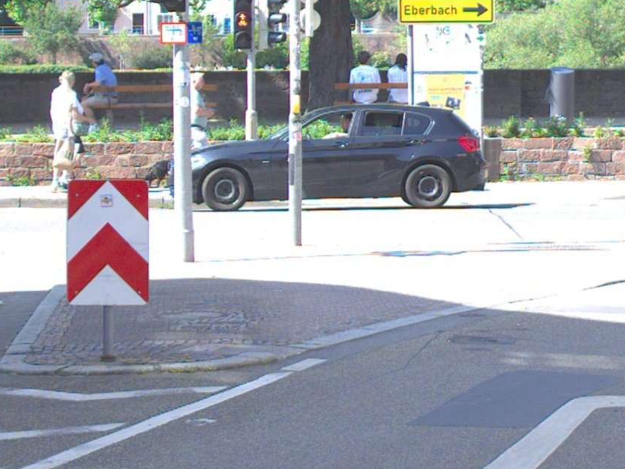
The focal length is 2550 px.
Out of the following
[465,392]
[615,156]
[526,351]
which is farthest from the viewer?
[615,156]

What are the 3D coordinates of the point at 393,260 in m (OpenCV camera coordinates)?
(0.74, 0.23, 23.19)

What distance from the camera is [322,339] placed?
17082 mm

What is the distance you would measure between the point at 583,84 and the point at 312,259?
18.6m

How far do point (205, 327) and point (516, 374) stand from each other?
282 centimetres

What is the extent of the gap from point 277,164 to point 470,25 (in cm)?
706

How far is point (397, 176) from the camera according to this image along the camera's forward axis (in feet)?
111

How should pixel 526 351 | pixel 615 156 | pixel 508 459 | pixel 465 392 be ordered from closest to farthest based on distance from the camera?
1. pixel 508 459
2. pixel 465 392
3. pixel 526 351
4. pixel 615 156

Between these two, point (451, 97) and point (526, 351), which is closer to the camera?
point (526, 351)

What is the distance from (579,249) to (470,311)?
6.00 m

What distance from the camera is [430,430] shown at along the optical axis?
1288cm

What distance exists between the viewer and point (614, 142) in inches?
1558

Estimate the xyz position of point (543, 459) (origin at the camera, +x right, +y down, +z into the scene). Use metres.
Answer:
(1.07, 1.03, 11.76)

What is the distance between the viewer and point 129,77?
41.6m

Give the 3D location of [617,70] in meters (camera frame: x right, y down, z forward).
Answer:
(5.89, -3.14, 48.91)

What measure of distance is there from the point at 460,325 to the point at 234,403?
4765 millimetres

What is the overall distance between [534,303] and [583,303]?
16.8 inches

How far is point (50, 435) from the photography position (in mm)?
12592

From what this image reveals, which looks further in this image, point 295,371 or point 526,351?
point 526,351

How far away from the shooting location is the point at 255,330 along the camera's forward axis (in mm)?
17358

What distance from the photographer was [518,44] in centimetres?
3933

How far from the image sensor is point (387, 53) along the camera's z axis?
1653 inches
